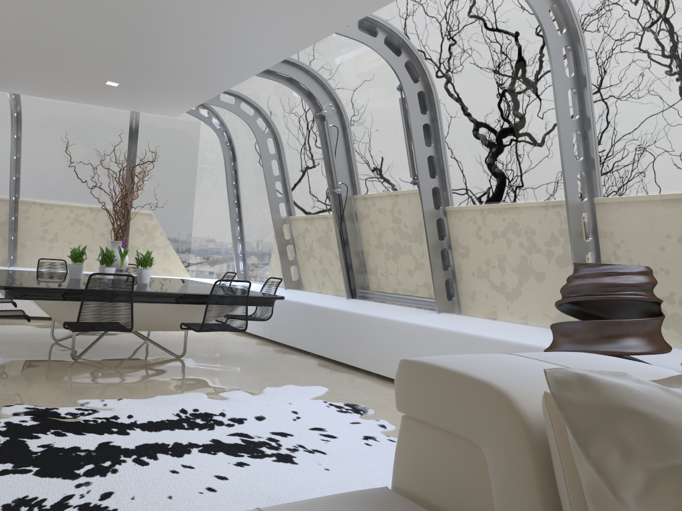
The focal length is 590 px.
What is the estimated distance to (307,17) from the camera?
170 inches

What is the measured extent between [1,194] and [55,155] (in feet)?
3.12

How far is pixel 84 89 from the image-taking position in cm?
676

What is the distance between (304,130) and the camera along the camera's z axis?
745 centimetres

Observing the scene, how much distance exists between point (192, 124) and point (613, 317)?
694 centimetres

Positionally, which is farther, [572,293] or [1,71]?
[1,71]

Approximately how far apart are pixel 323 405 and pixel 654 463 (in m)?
3.62

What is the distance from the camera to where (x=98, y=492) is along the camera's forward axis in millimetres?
2637

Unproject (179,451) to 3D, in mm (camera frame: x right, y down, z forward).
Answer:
(-894, 1085, 3267)

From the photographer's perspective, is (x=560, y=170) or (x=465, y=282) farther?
(x=465, y=282)

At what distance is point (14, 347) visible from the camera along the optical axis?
20.2 ft

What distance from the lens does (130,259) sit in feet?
30.5

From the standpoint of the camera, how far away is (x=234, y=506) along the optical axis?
259cm

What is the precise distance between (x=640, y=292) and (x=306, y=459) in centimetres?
205

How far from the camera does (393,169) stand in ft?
20.3

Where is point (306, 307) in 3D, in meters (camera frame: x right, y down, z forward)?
(-0.42, 0.63, 7.16)

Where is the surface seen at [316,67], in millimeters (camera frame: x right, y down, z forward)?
(-267, -2012, 6315)

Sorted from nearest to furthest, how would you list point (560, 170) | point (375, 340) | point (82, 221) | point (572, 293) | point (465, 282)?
point (572, 293)
point (560, 170)
point (465, 282)
point (375, 340)
point (82, 221)

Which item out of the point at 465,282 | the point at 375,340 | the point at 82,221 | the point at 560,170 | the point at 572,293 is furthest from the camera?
the point at 82,221

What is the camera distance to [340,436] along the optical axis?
3779 mm

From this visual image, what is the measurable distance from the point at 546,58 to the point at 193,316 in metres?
3.90

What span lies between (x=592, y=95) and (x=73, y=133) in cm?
719

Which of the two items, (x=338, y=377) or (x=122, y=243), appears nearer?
(x=338, y=377)
